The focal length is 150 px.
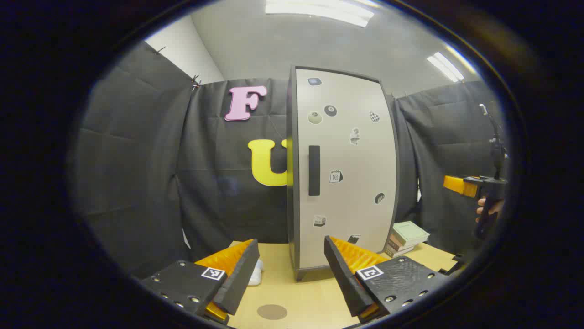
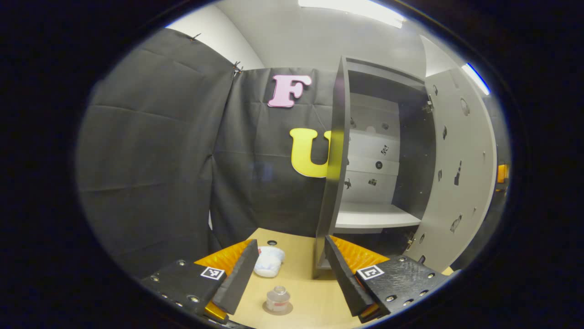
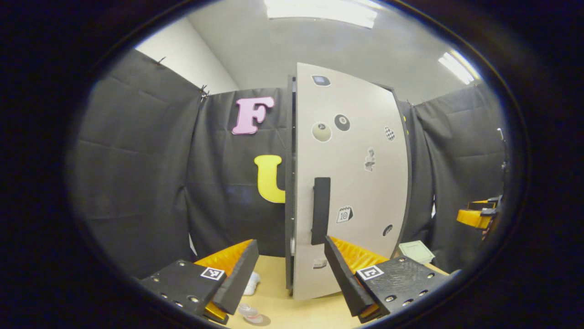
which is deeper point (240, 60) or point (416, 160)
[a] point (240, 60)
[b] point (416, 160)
[a]
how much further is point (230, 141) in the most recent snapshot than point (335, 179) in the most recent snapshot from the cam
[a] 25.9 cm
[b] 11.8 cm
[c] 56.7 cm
[c]
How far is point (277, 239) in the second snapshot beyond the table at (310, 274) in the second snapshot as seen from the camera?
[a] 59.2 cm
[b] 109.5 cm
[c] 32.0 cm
[c]
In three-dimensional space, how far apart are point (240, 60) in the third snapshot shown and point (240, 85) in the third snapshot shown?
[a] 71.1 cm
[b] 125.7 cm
[a]
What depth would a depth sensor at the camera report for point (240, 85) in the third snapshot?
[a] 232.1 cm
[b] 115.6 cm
[a]
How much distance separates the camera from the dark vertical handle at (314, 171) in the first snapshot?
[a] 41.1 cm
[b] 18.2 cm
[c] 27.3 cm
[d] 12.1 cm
[a]
